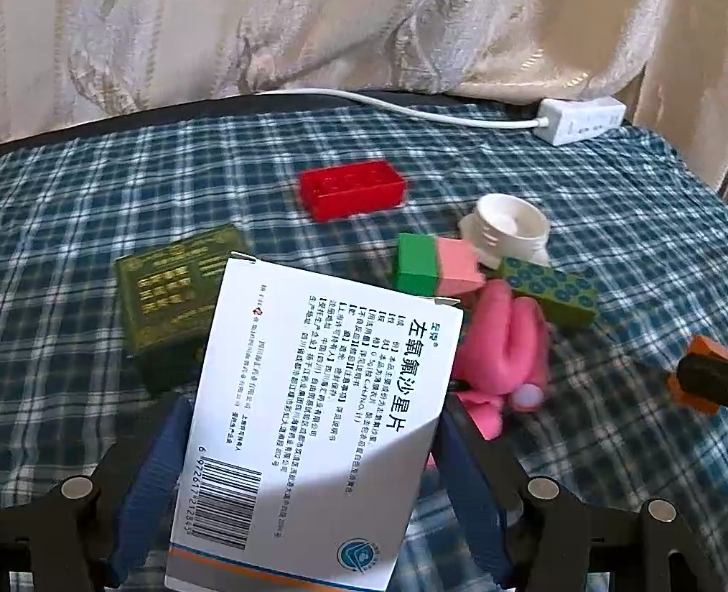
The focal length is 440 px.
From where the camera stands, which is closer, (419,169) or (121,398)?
(121,398)

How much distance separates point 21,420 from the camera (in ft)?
0.493

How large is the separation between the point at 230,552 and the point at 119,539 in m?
0.043

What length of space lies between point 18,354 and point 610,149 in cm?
58.0

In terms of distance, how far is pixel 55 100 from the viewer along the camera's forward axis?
33.1 centimetres

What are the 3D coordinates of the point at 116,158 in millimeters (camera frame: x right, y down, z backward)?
(-205, -116, -317)

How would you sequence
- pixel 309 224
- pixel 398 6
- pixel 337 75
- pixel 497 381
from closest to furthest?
pixel 497 381, pixel 309 224, pixel 398 6, pixel 337 75

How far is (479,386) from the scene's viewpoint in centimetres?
16.3

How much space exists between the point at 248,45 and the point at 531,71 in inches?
12.26

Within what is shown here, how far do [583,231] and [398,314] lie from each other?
265 millimetres

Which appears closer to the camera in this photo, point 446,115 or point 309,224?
point 309,224

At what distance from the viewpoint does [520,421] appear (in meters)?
0.188

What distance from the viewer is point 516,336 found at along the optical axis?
180mm

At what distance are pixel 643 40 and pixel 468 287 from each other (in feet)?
1.312

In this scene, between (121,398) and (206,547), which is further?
(121,398)

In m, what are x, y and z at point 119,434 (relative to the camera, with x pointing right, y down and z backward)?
(-0.100, 0.059, -0.158)

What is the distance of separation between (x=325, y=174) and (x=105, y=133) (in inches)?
9.48

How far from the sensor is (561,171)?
38.1 cm

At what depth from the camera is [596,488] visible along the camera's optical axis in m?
0.167

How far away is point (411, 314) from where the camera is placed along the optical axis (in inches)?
4.32

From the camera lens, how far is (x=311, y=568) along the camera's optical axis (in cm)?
9.6

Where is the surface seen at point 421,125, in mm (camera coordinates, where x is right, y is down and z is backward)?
(60, -166, -410)

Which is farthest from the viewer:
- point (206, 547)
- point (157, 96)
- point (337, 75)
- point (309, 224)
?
point (337, 75)
